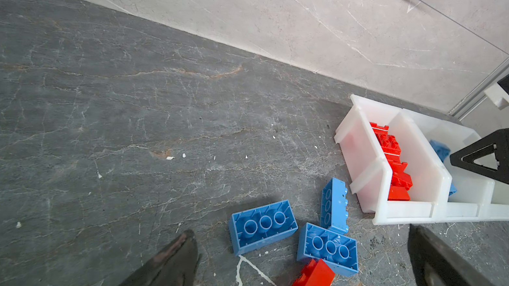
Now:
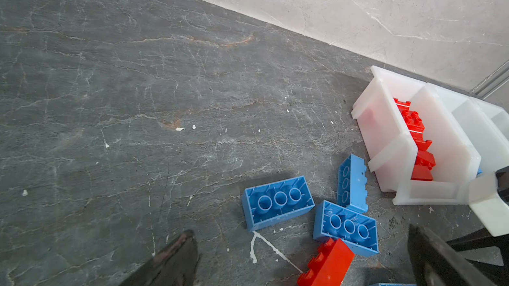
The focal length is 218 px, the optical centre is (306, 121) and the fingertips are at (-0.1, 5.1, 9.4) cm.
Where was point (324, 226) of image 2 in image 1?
[307, 247]
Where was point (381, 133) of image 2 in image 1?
[361, 156]
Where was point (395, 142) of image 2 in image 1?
[372, 165]
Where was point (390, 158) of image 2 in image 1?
[369, 180]
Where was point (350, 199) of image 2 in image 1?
[331, 221]
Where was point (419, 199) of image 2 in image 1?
[397, 218]
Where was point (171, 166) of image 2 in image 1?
[161, 194]
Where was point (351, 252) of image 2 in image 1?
[332, 272]
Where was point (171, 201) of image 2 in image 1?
[160, 228]
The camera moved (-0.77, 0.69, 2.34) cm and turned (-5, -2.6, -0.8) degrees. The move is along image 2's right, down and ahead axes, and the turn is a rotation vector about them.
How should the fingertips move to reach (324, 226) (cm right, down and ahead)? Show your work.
Same point in image 1: (307, 247)
Lens distortion: small
Corrected for the turn = (307, 247) rotated by (5, 2.6, 0.8) degrees = (315, 223)
Disparity in x = 315 − 324 = -9 px, too small to triangulate
Estimated depth ≈ 21.9 cm
Right of the camera ≈ 1.9 cm
Down from the camera ≈ 9.8 cm
Offset = (right, down, depth) − fingertips = (1.9, 9.8, 21.9) − (-0.1, 5.1, 9.4) = (2.0, 4.7, 12.5) cm
Would the fingertips close on that exact spot? no
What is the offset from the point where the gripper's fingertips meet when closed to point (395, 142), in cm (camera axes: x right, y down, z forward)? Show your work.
Same point in image 1: (372, 165)
Lens distortion: small, but non-square pixels can throw off triangulation
Estimated depth ≈ 26.8 cm
Right of the camera ≈ 11.0 cm
Down from the camera ≈ 2.3 cm
Offset = (right, down, depth) − fingertips = (11.0, 2.3, 26.8) − (-0.1, 5.1, 9.4) = (11.1, -2.8, 17.4) cm
Would the fingertips close on that exact spot? no
